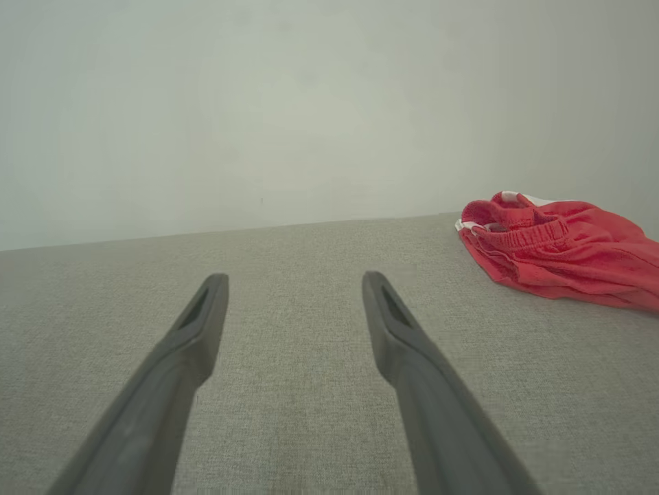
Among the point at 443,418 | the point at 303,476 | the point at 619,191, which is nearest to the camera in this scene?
the point at 443,418

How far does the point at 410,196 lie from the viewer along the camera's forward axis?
61.3 cm

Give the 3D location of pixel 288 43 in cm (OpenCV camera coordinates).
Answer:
(-6.2, -31.0, 52.6)

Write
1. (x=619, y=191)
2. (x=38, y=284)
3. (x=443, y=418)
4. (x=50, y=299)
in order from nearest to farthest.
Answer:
(x=443, y=418)
(x=50, y=299)
(x=38, y=284)
(x=619, y=191)

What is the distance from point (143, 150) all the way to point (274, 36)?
29.7cm

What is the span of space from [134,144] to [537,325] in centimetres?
65.4

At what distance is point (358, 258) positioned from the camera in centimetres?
35.7

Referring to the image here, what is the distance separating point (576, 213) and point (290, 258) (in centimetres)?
28.9

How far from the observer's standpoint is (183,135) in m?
0.58

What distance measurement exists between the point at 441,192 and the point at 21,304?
0.62 metres

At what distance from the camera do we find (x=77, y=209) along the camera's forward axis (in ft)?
2.11

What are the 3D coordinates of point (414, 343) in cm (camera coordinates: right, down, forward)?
(2.1, 2.3, 8.1)

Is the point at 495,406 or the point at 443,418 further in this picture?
the point at 495,406

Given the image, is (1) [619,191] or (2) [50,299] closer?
(2) [50,299]

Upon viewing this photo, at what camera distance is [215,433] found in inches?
7.51

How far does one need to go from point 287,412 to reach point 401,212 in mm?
483

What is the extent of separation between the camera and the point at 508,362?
223mm

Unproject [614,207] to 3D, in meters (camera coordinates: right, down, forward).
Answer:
(0.500, -0.070, 0.606)

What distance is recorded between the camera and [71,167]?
60.9 centimetres

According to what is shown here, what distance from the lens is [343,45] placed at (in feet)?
1.73

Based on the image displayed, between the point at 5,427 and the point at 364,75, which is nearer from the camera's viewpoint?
the point at 5,427

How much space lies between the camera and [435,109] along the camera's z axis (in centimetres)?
55.7

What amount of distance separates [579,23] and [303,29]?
39.7 cm
